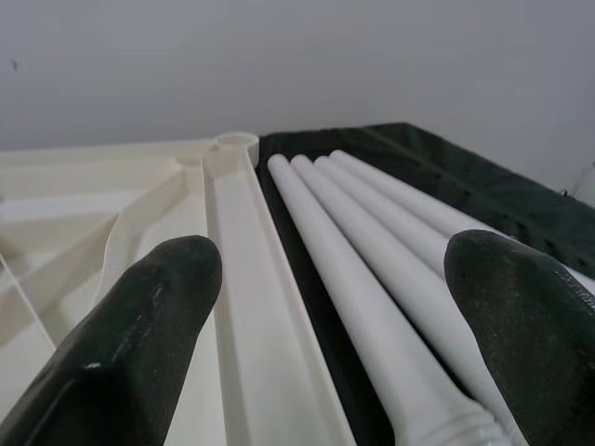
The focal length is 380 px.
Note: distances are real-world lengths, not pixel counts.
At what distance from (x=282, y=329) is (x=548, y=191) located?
16.58 inches

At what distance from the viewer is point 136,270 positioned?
2.88 inches

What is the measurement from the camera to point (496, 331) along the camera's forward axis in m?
0.08

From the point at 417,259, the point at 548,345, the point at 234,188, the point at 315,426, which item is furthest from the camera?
the point at 234,188

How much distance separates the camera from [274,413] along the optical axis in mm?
170

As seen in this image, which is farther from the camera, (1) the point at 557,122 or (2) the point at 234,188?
(1) the point at 557,122

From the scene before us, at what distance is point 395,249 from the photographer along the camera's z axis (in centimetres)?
27.9

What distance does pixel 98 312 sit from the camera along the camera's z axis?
0.205ft

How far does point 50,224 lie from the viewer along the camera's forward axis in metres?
0.29

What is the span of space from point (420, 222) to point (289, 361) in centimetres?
18.1

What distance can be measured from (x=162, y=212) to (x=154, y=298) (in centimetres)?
30.3

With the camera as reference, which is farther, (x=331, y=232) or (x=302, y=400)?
(x=331, y=232)

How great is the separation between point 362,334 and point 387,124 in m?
0.53

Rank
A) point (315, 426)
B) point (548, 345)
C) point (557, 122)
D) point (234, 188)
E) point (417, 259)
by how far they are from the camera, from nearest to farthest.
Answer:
point (548, 345) < point (315, 426) < point (417, 259) < point (234, 188) < point (557, 122)

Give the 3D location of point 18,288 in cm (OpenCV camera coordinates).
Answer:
(-17.1, 3.9, 22.8)

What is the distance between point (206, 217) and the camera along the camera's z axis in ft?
1.09

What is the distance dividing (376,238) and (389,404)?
0.467 ft

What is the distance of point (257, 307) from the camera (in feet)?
0.76

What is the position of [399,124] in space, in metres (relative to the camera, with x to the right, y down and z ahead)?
(0.171, -0.174, 0.676)

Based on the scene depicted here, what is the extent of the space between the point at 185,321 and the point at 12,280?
21.8 cm

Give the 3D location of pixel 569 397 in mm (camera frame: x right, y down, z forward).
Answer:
(43, 28, 61)

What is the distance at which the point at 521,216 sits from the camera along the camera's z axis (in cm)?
40.2

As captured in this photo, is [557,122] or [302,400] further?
[557,122]
